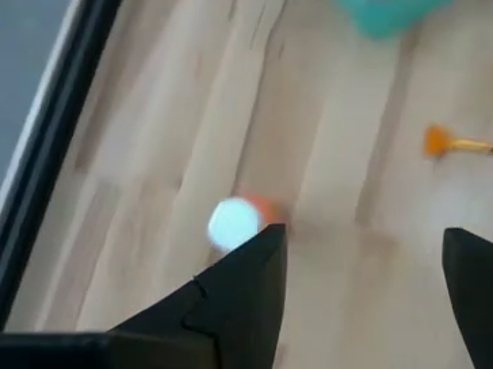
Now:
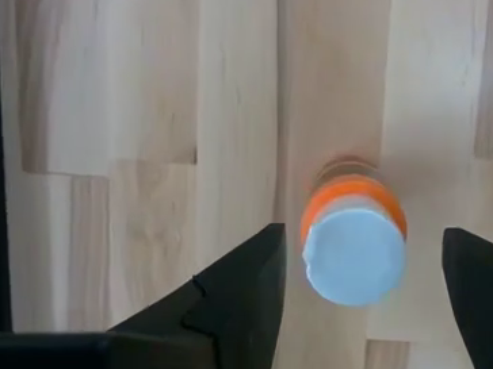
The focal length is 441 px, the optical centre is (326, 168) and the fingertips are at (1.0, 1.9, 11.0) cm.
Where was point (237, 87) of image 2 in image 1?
[218, 143]
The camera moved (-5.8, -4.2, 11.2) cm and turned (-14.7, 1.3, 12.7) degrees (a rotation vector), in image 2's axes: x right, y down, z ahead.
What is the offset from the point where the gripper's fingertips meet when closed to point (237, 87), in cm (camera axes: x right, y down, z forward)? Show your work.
Match in image 1: (218, 143)
Lens distortion: small
Corrected for the turn = (218, 143) rotated by (14.7, -1.3, -12.7) degrees = (187, 53)
Shift in x = 187 - 237 = -50 px
Pixels from centre = 187 - 326 = -139 px
Depth = (focal length * move right - pixels from centre * move ahead) / shift = (441 * (-5.8) - (-139) * 11.2) / (-50) = (-2557.8 - (-1556.8)) / (-50) = -1001 / (-50) = 20.0 cm
Right of the camera = (x - centre x) * depth / focal length = (237 - 326) * 20.0 / 441 = -4.0 cm
Down from the camera = (y - centre y) * depth / focal length = (87 - 168) * 20.0 / 441 = -3.7 cm
From the fingertips = (right, down, depth) - fingertips = (-4.0, -3.7, 20.0) - (1.0, 1.9, 11.0) = (-5.0, -5.6, 9.0) cm
Between the fingers? no
